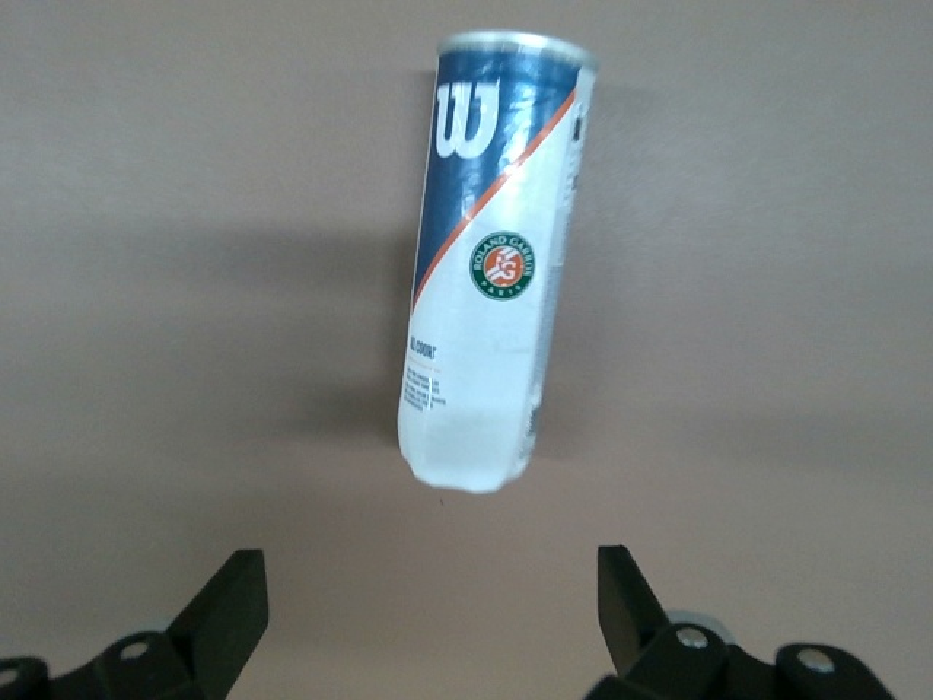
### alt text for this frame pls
A Wilson Roland Garros tennis ball can on a plain surface, with two black gripper fingers below it.

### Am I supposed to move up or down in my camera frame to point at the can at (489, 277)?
up

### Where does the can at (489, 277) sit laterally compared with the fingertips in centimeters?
2.0 to the right

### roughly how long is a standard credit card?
About 8.6 cm

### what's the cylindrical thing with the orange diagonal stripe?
It's a Wilson tennis ball can.

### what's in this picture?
A blue and white Wilson tennis ball can sits on a plain beige-grey surface, with a black gripper's fingers at the bottom edge.

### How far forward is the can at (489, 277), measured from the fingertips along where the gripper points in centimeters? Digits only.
10.1

